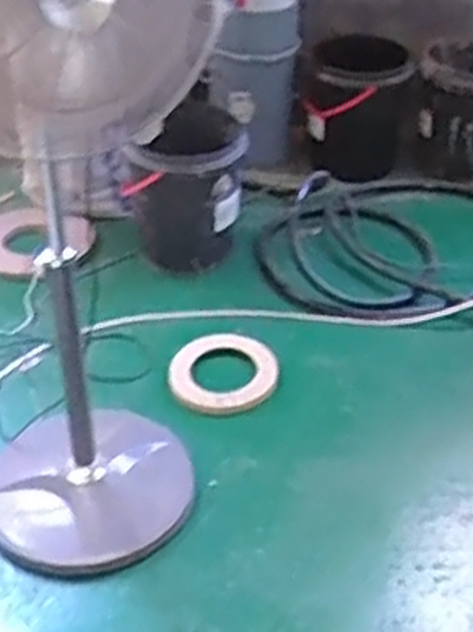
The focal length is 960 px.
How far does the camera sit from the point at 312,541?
202.3 centimetres

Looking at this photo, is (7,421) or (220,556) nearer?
(220,556)

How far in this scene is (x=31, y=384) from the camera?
2460 millimetres

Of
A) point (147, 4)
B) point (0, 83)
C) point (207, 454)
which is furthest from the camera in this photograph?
point (207, 454)

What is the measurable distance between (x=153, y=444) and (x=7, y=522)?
365mm

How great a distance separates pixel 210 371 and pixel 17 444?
51.4 cm

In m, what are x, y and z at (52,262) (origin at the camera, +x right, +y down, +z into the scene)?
(-0.332, -0.097, 1.737)

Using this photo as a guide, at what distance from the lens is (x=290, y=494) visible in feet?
6.893

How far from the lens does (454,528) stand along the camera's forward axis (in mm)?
2062

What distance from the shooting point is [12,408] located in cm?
235.5

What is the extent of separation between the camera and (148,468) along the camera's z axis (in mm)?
2063

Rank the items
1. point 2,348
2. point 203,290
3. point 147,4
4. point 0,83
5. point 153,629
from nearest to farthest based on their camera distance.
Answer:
point 0,83 → point 147,4 → point 153,629 → point 2,348 → point 203,290

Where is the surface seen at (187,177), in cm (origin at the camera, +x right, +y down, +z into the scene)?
(-13.3, -37.9, 262.6)

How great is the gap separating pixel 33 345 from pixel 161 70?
1.089 metres

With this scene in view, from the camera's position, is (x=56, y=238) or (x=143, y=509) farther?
(x=143, y=509)

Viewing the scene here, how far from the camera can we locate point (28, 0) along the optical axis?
132.8cm

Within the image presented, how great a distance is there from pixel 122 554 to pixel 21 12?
107.0 cm

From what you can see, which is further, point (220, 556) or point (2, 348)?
point (2, 348)

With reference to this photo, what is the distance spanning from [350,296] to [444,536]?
97.0 cm

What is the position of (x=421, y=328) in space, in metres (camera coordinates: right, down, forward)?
(0.530, 0.037, 2.742)

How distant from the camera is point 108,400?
2.242 m

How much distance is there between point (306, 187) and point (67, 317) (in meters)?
1.244

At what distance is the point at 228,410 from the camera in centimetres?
226.8
